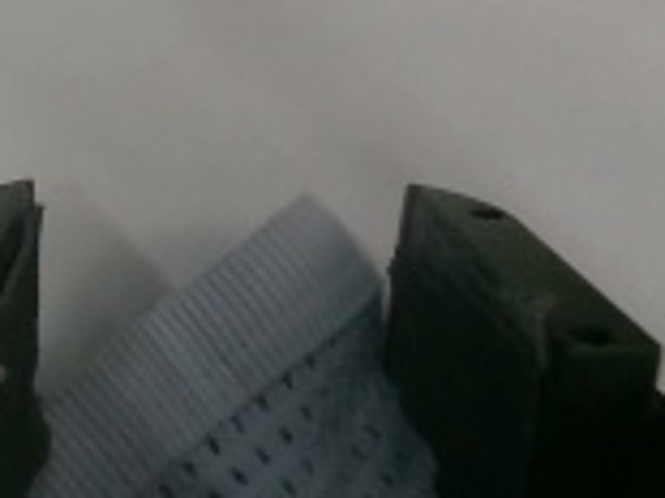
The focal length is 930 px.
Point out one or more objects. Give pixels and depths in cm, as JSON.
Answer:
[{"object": "garment", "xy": [246, 470], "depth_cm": 9.2}]

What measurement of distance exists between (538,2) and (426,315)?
0.228 ft

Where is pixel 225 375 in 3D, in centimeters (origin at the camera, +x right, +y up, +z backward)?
(-1.1, -1.3, -9.5)

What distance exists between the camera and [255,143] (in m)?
0.13

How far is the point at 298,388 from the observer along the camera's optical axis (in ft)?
0.32

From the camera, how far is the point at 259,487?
9.2 cm

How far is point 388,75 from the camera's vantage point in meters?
0.14

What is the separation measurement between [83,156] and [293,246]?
0.117 ft

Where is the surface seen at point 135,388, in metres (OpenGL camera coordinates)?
(-0.020, -0.014, -0.092)

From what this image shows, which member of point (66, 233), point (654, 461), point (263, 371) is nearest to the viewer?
point (654, 461)

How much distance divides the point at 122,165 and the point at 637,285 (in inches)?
2.71

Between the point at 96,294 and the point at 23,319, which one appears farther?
the point at 96,294

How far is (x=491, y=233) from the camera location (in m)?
0.09

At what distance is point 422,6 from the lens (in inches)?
5.54

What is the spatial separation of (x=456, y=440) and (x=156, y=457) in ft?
0.09

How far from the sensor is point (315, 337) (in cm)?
10.0

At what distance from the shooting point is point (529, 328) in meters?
0.08

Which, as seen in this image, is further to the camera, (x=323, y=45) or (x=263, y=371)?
(x=323, y=45)
